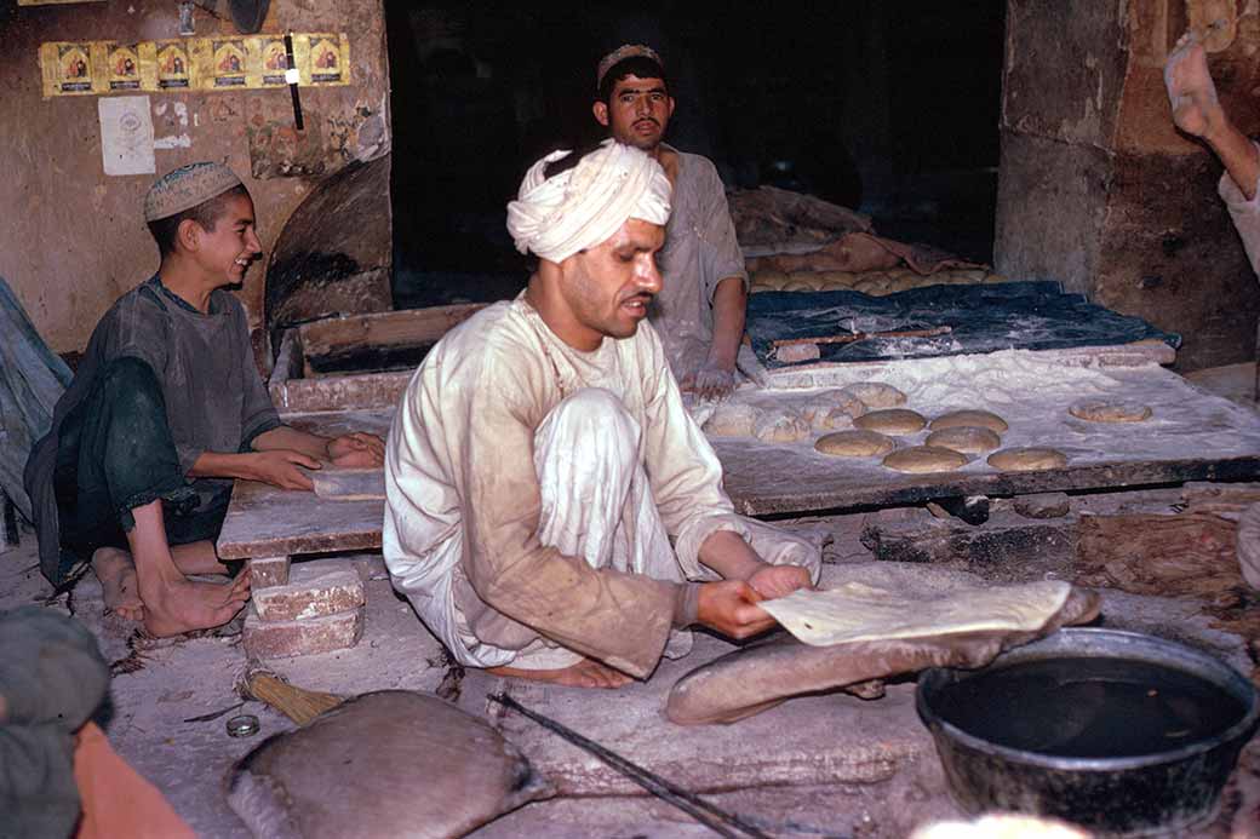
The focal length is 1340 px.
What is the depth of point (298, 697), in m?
3.374
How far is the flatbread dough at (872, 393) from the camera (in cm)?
471.1
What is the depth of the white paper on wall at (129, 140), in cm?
531.2
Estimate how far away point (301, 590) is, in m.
3.703
